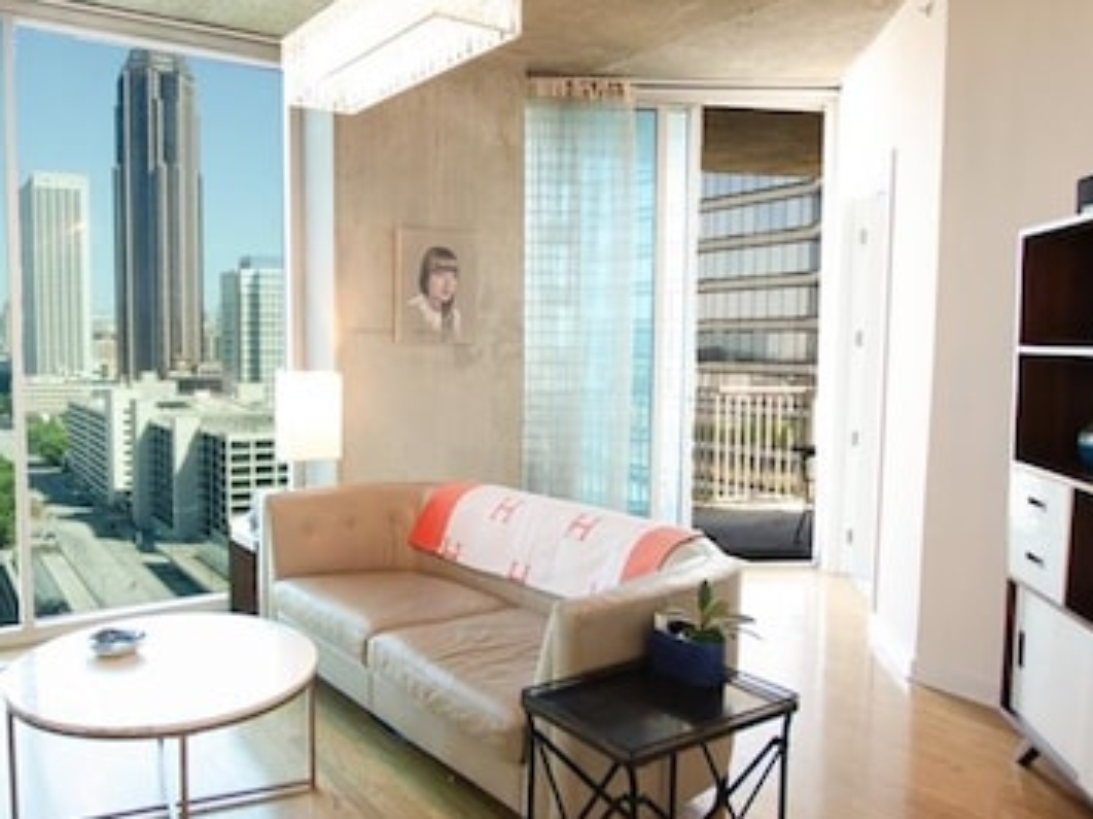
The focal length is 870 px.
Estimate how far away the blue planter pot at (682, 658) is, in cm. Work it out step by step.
Edges: (646, 653), (728, 667)
Physical size ≈ 20.3 cm
Size in pixels = √((728 - 646)² + (667 - 653)²) = 83 px
Distance = focal length · physical size / size in pixels = 870 · 20.3 / 83 = 212.8 cm
